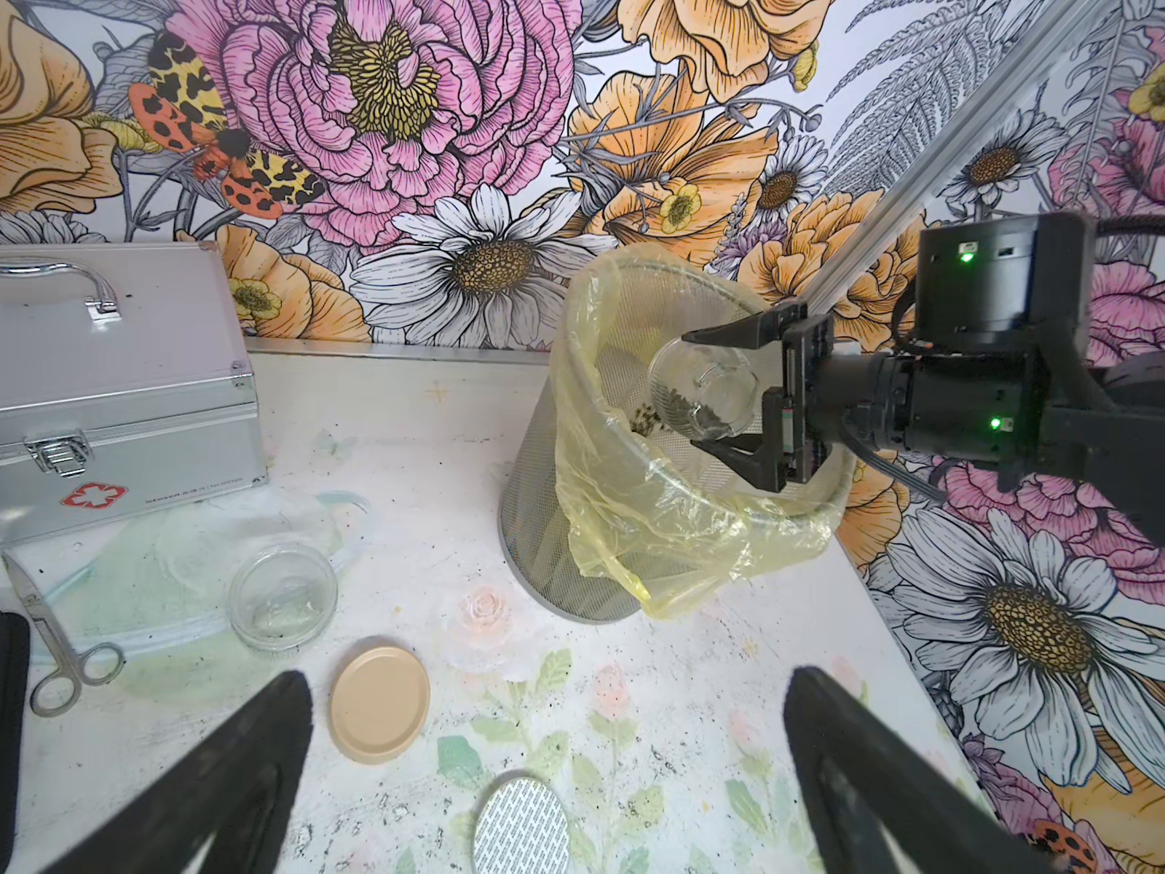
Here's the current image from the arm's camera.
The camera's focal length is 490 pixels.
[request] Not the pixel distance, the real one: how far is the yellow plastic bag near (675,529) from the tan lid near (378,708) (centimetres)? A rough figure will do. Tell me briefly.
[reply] That's roughly 29 cm.
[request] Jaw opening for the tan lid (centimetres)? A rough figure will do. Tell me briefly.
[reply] 8 cm or so.
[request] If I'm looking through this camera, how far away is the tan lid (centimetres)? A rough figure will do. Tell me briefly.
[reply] It's 41 cm away.
